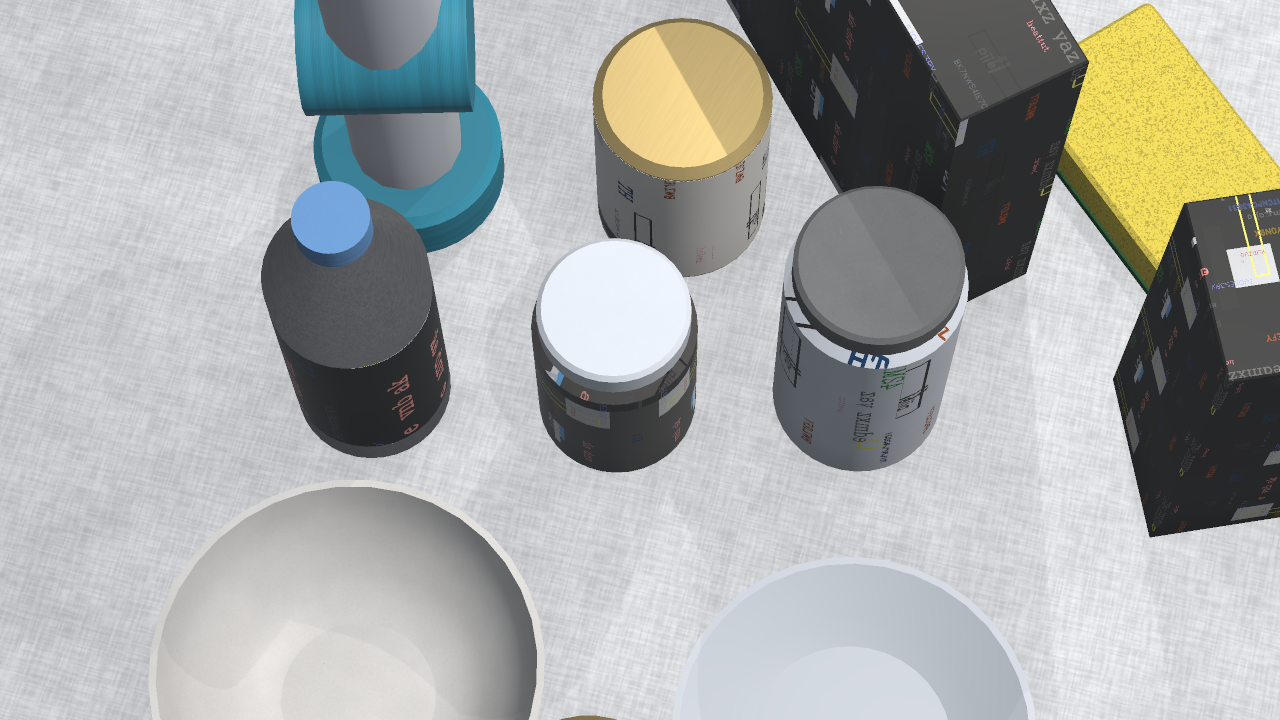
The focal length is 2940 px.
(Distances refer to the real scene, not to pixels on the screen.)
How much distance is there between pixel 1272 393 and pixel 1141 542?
169mm

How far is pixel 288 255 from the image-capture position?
1135mm

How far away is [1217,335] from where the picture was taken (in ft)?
3.54

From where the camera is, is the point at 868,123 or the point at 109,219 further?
the point at 109,219

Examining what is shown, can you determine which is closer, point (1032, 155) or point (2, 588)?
point (1032, 155)

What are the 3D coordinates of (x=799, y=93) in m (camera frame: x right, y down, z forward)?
(0.070, -0.117, 1.293)

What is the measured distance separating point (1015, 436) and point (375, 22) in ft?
1.12

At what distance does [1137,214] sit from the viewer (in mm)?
1269

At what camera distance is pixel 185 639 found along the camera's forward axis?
119.9 cm

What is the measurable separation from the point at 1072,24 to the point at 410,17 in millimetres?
354

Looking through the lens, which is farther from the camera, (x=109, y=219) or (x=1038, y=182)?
(x=109, y=219)

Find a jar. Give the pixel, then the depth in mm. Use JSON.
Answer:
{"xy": [615, 355], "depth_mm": 1163}

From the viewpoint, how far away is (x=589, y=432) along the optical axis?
121.3cm

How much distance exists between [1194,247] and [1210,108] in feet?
0.69

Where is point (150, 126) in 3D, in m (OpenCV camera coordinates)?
(-0.220, -0.105, 1.322)

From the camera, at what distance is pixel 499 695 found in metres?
1.21

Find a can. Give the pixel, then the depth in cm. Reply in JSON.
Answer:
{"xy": [683, 142], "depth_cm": 119.6}

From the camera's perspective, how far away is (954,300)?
112.9 centimetres

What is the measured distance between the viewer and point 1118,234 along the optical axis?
1.28 meters
